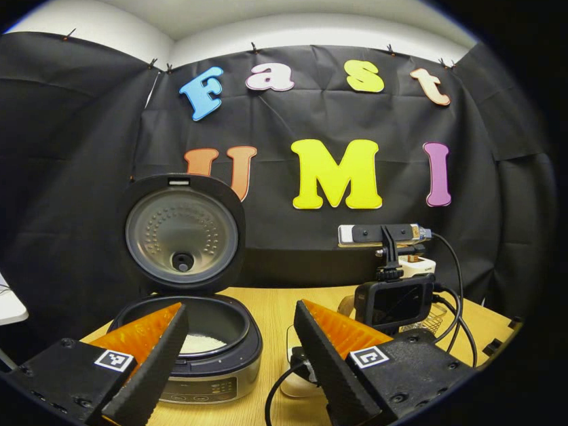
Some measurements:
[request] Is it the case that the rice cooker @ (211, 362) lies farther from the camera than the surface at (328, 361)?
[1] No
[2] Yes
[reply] 2
